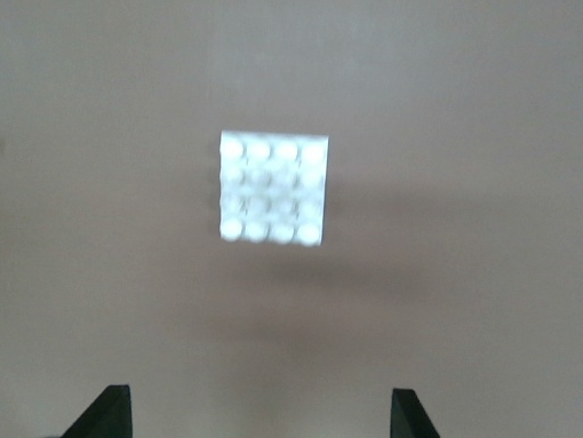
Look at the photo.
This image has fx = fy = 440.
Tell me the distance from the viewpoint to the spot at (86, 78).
0.532 meters

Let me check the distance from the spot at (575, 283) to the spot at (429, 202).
0.212 meters

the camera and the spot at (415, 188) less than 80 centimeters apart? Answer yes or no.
yes

